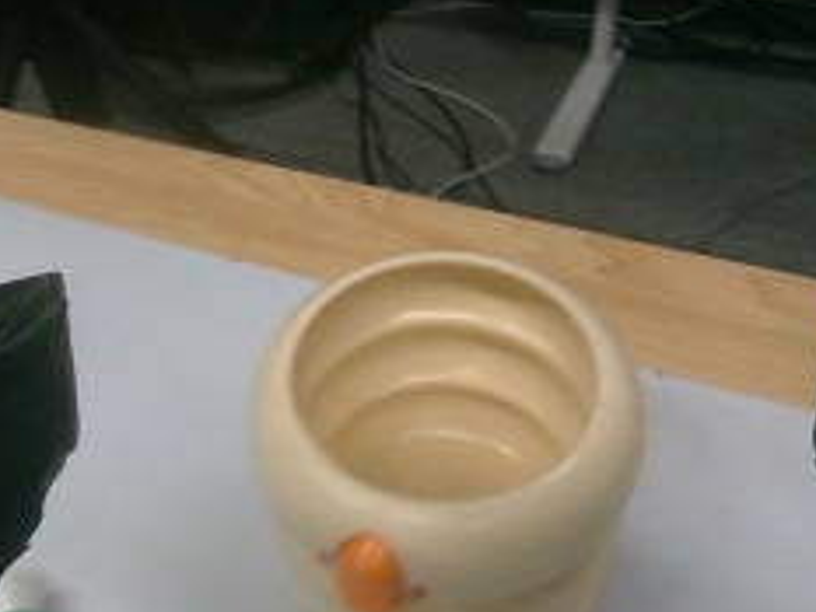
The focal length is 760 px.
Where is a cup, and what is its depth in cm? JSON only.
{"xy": [453, 424], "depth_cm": 26.4}
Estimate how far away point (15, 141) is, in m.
0.510
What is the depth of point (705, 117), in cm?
151.4
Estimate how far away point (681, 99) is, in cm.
155.9
